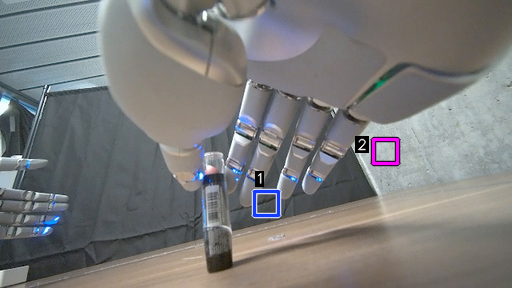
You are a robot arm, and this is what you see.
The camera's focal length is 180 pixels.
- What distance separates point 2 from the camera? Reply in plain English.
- Maybe 72.1 centimeters.
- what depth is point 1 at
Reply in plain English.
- 73.4 centimeters or so.
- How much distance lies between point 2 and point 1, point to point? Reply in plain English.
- Around 52.4 centimeters.
